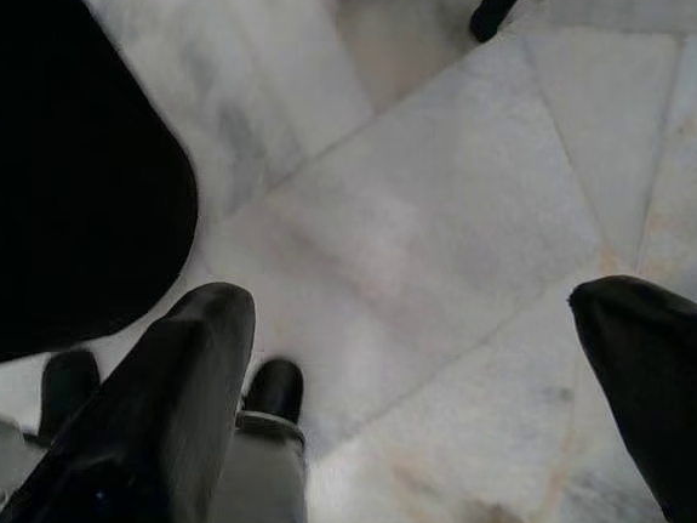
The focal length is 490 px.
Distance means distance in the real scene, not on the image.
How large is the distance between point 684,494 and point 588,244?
63.4 centimetres

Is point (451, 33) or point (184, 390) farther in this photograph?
point (451, 33)

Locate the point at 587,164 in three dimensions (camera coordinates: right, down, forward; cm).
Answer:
(31.6, -12.9, 64.4)

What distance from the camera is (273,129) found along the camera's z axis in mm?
621

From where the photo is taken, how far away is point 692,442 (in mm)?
71

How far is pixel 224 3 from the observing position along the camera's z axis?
0.615m

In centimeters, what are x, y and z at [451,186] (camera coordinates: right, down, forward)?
(13.4, -9.9, 63.3)

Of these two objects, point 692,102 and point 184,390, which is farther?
point 692,102

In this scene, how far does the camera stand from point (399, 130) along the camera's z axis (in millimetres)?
628

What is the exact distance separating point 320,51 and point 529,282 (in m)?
0.404

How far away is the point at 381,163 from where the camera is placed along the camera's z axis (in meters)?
0.628

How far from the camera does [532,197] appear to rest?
25.19 inches

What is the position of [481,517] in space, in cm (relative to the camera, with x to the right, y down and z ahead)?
(17.4, 33.4, 64.7)

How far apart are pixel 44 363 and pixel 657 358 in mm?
699

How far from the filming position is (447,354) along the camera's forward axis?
0.635 metres

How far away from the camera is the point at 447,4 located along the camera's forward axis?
626mm

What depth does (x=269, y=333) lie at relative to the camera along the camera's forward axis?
62.6cm

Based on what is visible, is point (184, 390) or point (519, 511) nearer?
point (184, 390)

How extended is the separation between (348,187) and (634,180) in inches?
15.07

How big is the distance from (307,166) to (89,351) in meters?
0.358

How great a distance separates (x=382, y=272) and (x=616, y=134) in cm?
36.3
